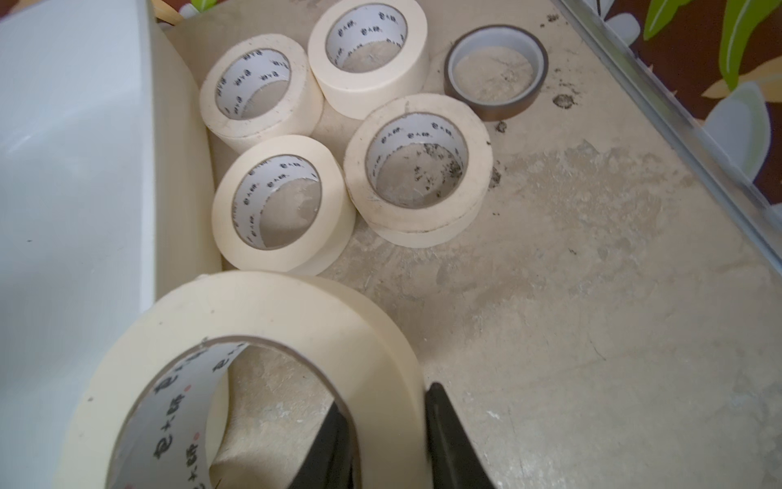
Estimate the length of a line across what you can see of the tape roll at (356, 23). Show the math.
Physical size ~ 11.4 cm
Opposite edges: (309, 59), (429, 59)
Apparent size = 429 - 309 = 120 px
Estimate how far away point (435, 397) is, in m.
0.077
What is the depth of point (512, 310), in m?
0.209
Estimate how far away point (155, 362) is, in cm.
8.6
